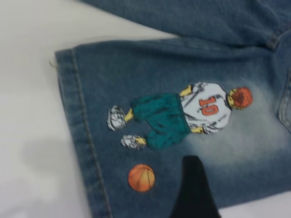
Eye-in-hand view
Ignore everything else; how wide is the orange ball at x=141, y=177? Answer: Roughly 0.025 meters.
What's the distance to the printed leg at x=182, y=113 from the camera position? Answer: Roughly 0.282 meters.
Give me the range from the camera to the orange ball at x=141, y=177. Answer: Roughly 0.262 meters.
